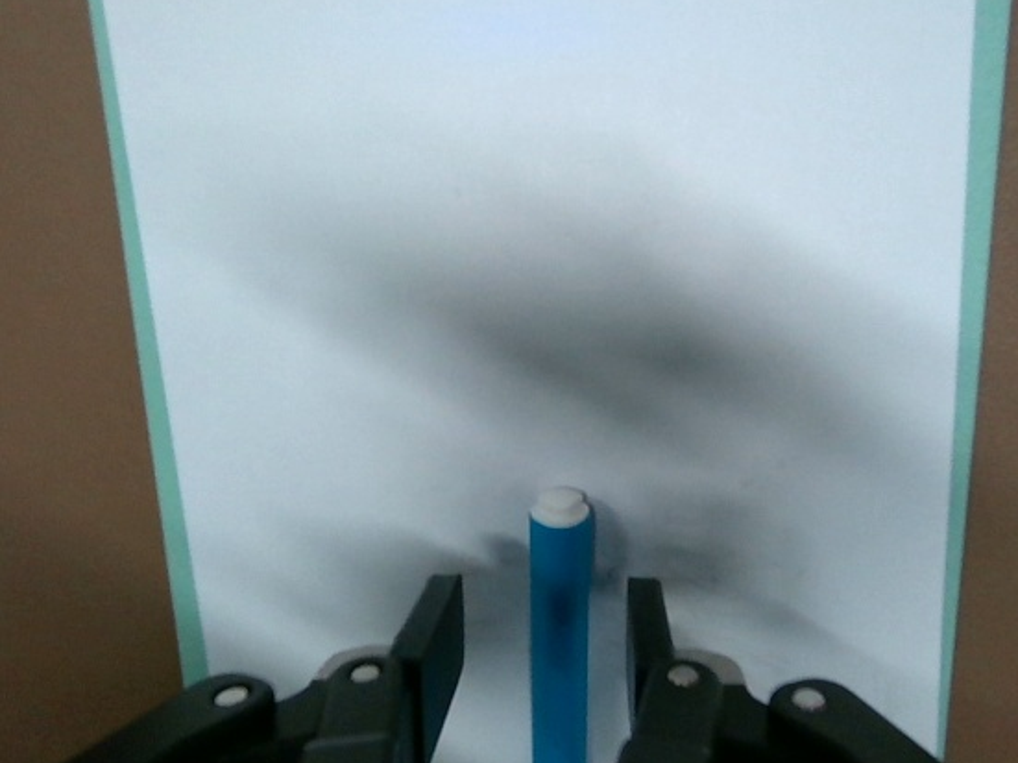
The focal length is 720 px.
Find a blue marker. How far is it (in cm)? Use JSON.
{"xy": [558, 636], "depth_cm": 18.5}
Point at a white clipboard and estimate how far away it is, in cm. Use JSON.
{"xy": [555, 193], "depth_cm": 17.9}
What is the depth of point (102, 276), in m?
0.192
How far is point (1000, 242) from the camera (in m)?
0.175
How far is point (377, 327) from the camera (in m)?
0.188
